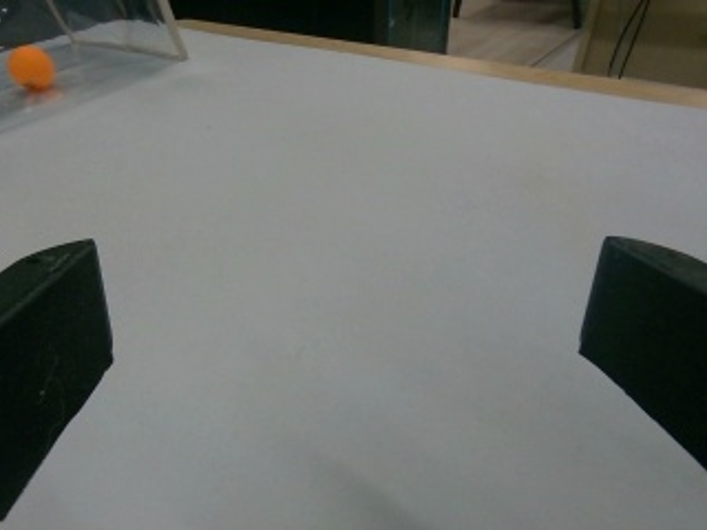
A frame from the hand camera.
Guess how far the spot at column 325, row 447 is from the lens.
162 millimeters
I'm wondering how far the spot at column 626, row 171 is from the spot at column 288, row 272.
211 millimeters
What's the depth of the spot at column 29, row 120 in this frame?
397 millimeters
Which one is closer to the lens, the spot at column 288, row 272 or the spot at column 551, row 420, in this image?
the spot at column 551, row 420
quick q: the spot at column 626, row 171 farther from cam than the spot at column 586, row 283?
yes
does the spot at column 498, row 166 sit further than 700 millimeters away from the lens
no
